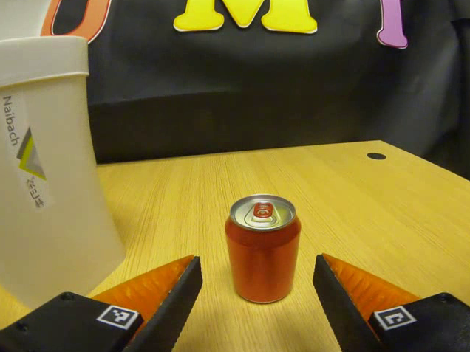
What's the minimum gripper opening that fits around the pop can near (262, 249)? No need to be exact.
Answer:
2 inches
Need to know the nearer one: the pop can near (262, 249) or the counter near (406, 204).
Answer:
the pop can
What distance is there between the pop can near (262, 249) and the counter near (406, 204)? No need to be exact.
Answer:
12 inches
